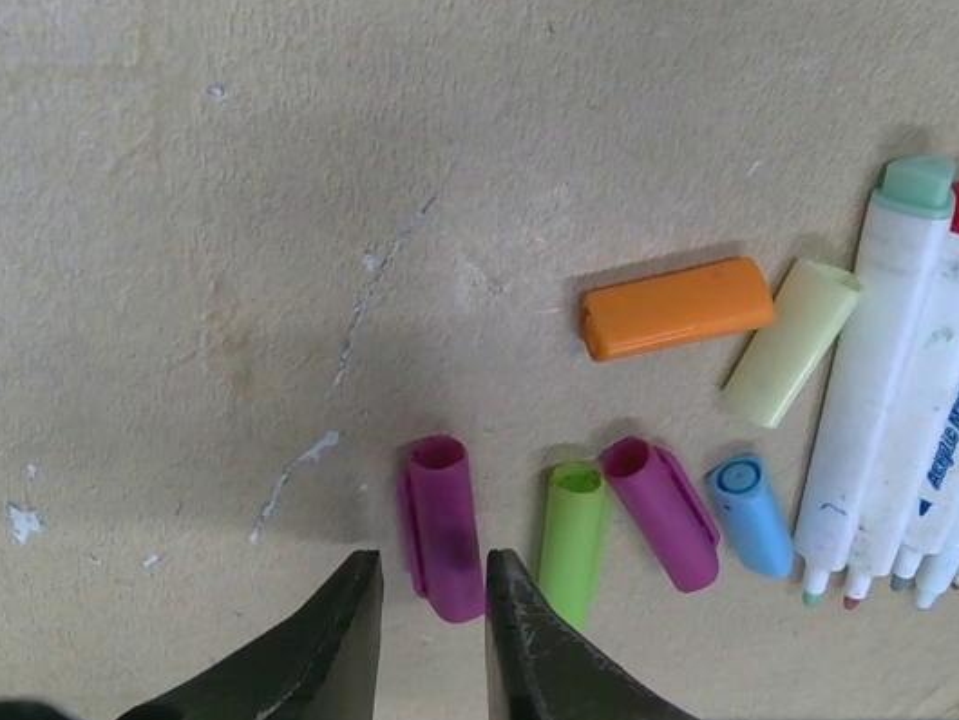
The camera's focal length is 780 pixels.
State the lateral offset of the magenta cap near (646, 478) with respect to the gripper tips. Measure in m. 0.040 m right.
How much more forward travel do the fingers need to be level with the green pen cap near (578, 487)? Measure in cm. 1.4 cm.
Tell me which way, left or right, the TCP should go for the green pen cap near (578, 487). Right.
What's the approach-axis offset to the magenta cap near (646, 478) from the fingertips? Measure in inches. 0.5 in.
